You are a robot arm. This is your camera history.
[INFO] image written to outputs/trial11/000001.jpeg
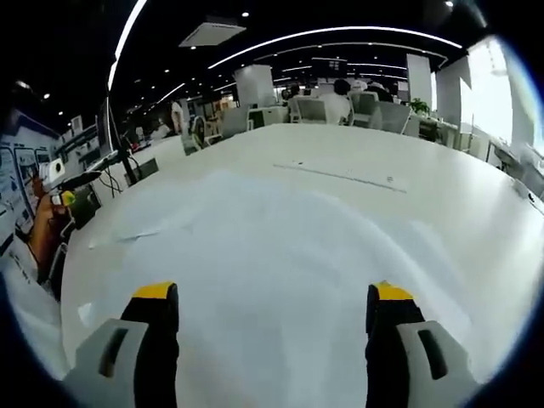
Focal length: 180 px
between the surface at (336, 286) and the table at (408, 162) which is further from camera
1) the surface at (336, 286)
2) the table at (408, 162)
2) the table at (408, 162)
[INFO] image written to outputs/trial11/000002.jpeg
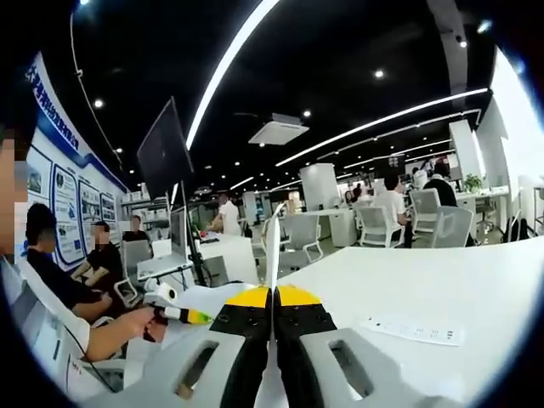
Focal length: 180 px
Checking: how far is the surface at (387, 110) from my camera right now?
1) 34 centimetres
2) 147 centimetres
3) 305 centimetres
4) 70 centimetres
3) 305 centimetres
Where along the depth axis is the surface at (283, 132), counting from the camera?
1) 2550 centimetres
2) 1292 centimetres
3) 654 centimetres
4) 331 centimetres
4) 331 centimetres
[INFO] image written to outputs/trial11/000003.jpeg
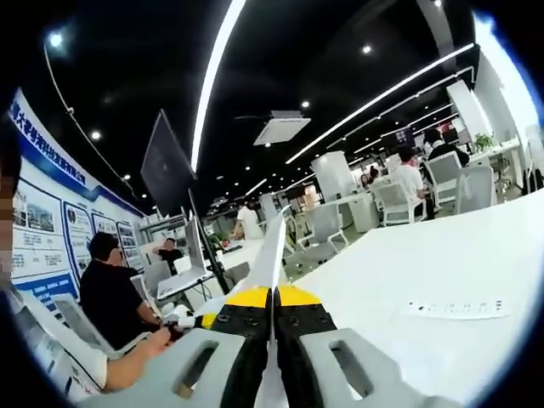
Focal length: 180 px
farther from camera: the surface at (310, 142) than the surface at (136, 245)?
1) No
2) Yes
2) Yes
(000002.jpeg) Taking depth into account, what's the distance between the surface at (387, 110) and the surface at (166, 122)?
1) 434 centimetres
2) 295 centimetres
1) 434 centimetres
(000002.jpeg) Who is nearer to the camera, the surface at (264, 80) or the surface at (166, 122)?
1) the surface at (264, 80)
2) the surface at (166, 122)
2) the surface at (166, 122)
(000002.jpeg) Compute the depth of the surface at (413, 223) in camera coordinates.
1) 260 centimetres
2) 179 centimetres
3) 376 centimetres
2) 179 centimetres
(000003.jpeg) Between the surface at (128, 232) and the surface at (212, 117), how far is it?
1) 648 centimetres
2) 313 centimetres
2) 313 centimetres
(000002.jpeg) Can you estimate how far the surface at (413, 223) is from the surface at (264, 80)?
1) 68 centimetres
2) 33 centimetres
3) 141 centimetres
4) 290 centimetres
4) 290 centimetres
